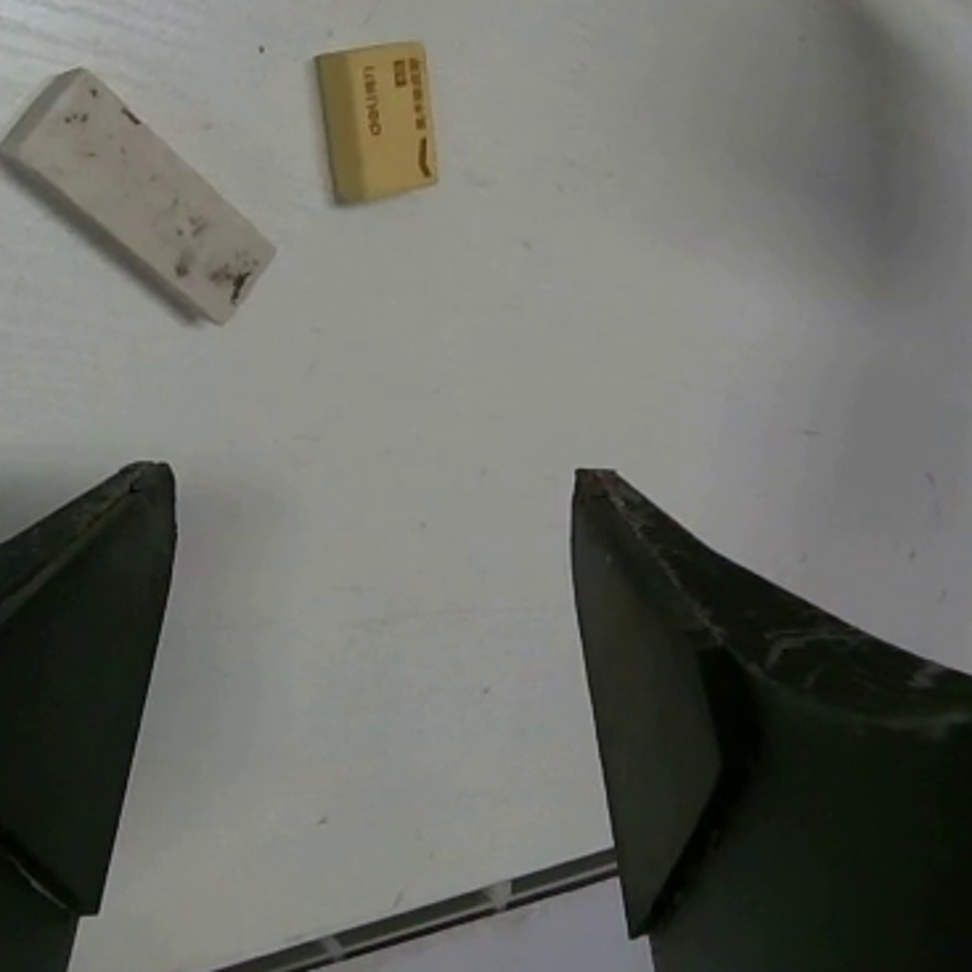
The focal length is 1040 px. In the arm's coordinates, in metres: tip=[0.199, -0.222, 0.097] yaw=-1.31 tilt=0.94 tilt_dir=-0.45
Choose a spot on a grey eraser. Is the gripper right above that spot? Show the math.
Grey eraser: pixel (139, 229)
Spot straight below the gripper: (104, 385)
Offset right in the picture ≈ 0.003 m
Offset up in the picture ≈ 0.032 m
Picture right, in the arm's axes = (cos(yaw), sin(yaw)) = (cos(-1.31), sin(-1.31)) = (0.258, -0.966)
Picture up, in the arm's axes = (-sin(yaw), cos(yaw)) = (0.966, 0.258)
Move = offset right * picture right + offset up * picture up = 0.003 * (0.258, -0.966) + 0.032 * (0.966, 0.258) = (0.032, 0.005) m
Target = tip + move = (0.199, -0.222) + (0.032, 0.005) = (0.231, -0.217) m
Distance to move = sqrt(0.032^2 + 0.005^2) = 0.032 m
Lined up (within 0.02 m)? 0.032 >= 0.02, so no
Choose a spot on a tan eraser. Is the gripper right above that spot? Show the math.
Tan eraser: pixel (380, 123)
Spot straight below the gripper: (104, 385)
Offset right in the picture ≈ 0.060 m
Offset up in the picture ≈ 0.052 m
Picture right, in the arm's axes = (cos(yaw), sin(yaw)) = (cos(-1.31), sin(-1.31)) = (0.258, -0.966)
Picture up, in the arm's axes = (-sin(yaw), cos(yaw)) = (0.966, 0.258)
Move = offset right * picture right + offset up * picture up = 0.060 * (0.258, -0.966) + 0.052 * (0.966, 0.258) = (0.066, -0.045) m
Target = tip + move = (0.199, -0.222) + (0.066, -0.045) = (0.265, -0.267) m
Distance to move = sqrt(0.066^2 + (-0.045)^2) = 0.080 m
Lined up (within 0.02 m)? 0.080 >= 0.02, so no
